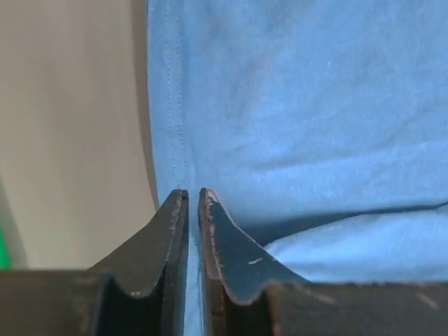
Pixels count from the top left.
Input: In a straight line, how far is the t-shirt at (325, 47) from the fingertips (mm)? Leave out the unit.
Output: 129
